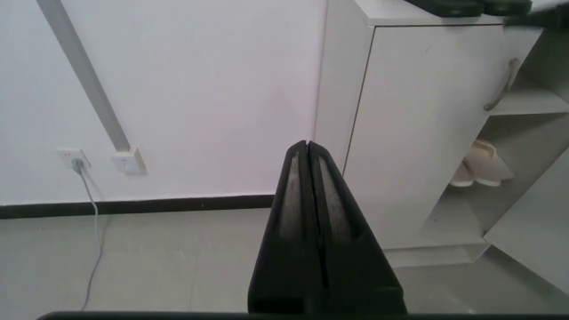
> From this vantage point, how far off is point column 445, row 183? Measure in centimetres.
approximately 67.6 cm
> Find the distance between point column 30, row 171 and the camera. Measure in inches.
approximately 36.2 in
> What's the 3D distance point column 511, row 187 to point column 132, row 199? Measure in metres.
approximately 1.205 m
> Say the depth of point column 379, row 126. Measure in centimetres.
approximately 52.9 cm
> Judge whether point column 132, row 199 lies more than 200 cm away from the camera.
no
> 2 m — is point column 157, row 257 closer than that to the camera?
yes
